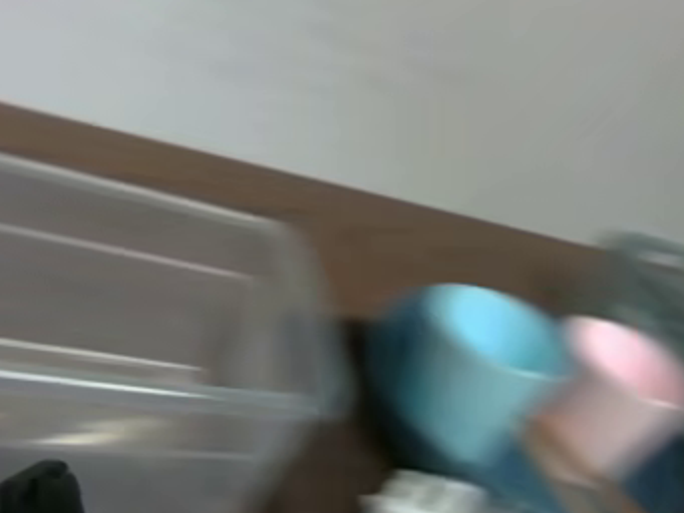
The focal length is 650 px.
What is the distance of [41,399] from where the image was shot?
0.651 ft

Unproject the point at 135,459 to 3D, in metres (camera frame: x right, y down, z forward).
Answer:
(-0.070, 0.070, 0.227)

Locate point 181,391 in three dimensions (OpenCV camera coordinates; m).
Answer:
(-0.051, 0.043, 0.210)

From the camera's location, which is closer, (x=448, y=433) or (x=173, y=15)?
(x=448, y=433)

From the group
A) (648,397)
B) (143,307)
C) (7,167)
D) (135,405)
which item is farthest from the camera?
(648,397)

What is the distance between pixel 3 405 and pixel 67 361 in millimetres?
140

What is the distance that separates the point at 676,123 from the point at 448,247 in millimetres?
338

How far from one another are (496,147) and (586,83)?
0.12m

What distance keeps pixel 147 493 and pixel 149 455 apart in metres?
0.02

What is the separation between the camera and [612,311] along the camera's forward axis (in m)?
0.52

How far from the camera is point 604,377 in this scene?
0.34 m

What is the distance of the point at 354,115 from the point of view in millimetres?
620

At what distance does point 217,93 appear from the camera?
57.2cm

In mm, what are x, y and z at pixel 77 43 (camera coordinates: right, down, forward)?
(-204, -165, 518)

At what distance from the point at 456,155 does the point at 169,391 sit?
0.53 metres

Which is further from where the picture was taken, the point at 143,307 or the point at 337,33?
the point at 337,33

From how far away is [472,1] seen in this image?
1.922 ft

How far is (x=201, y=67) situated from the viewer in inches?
21.83

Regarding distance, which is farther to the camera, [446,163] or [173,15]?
[446,163]

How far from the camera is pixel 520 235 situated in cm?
75.3

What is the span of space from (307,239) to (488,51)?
0.26 meters

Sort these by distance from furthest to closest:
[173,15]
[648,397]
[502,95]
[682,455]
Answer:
1. [502,95]
2. [173,15]
3. [682,455]
4. [648,397]

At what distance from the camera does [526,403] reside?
0.34 m
